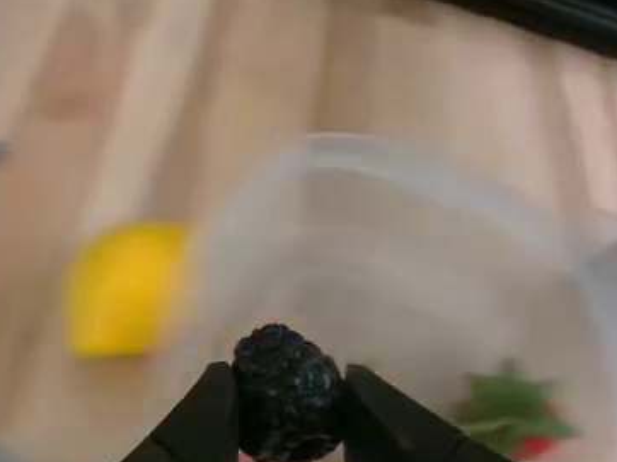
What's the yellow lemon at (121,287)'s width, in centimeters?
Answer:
3.6
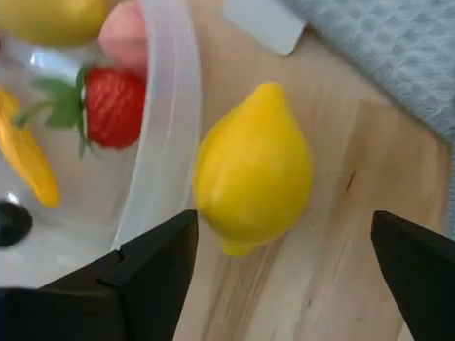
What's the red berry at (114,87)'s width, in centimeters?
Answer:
2.1
